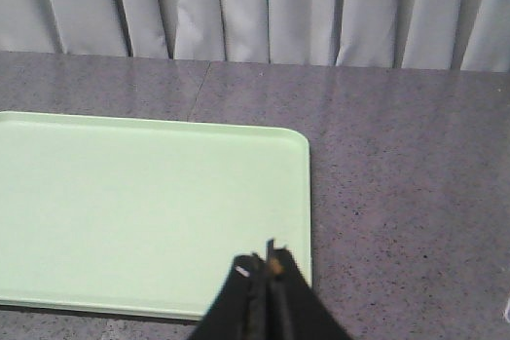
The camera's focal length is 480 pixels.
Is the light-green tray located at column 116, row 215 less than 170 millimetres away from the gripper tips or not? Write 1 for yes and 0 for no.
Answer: 0
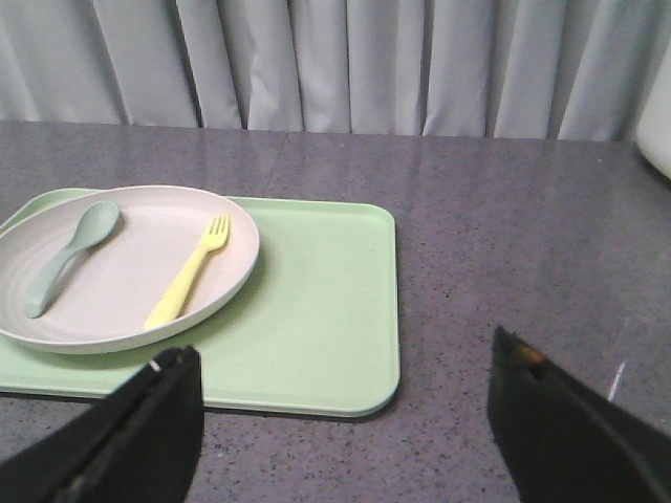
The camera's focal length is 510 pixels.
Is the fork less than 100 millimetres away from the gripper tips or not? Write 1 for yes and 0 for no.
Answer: 0
